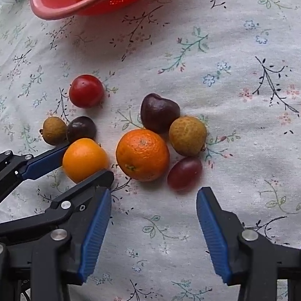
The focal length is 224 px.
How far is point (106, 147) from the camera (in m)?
0.198
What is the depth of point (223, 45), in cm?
16.3
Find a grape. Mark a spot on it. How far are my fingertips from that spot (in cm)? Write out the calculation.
Where the fingertips would meet: pixel (153, 197), depth ≈ 12.9 cm
Grape: pixel (183, 172), depth ≈ 15.2 cm
Forward = object depth − fingertip depth = 15.2 − 12.9 = 2.3 cm
Right of the fingertips ≈ 2.1 cm
Down from the fingertips ≈ -1.1 cm
Distance = √(forward² + right² + down²) = √(2.3² + 2.1² + (-1.1)²) = 3.3 cm
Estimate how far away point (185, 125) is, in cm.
15.0
